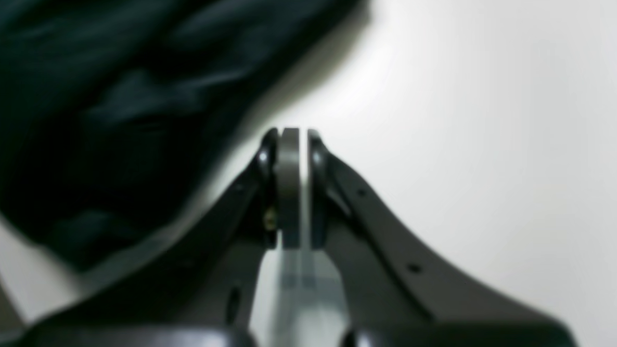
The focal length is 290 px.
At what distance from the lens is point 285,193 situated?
3.79 inches

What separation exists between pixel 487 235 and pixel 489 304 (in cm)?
8.3

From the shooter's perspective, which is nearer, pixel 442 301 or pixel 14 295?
pixel 442 301

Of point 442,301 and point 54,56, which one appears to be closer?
point 442,301

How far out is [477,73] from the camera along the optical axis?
13.3 centimetres

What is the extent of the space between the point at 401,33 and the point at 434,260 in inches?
4.77

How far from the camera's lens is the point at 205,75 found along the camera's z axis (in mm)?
134

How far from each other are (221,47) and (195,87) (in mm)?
23

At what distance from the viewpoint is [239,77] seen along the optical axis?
13.6 cm

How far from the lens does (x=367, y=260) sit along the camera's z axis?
69mm

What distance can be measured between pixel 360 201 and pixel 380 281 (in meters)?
0.023

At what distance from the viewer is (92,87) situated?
0.122m

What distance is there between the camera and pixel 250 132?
0.486 feet

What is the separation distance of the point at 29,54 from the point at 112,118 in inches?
1.83

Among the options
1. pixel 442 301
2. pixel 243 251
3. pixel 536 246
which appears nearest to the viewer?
pixel 442 301

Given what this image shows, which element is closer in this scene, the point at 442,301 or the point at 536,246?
the point at 442,301

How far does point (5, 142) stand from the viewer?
119 millimetres

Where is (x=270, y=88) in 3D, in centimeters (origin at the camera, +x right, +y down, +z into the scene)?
(-2.0, -4.4, 14.6)

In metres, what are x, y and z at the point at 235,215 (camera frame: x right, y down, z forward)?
(-0.019, 0.011, 0.074)

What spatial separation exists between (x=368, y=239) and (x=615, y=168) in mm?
125

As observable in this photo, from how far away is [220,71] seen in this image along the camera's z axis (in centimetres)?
13.5

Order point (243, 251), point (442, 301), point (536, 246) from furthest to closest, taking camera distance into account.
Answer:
point (536, 246), point (243, 251), point (442, 301)

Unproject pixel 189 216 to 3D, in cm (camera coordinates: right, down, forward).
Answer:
(-6.1, 2.2, 14.5)
